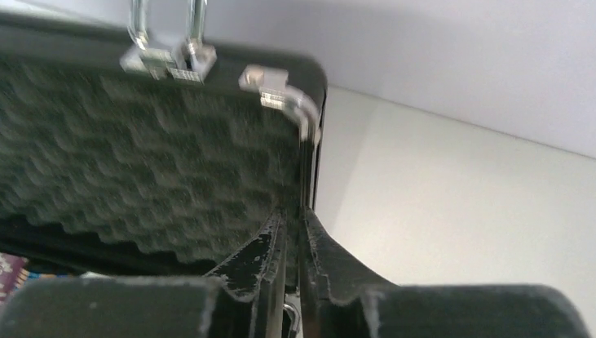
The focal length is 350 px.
Tell me the distance between the camera and the spot at [268, 82].
Answer:
11.6 centimeters
Please tell me the depth of the spot at [395, 168] as seen from the camera.
Answer:
34.9 centimeters
hey which is further back, the spot at [294, 131] or the spot at [414, 288]
Answer:
The spot at [294, 131]
Tell me the distance between the camera and the spot at [67, 318].
Answer:
3.1 centimeters
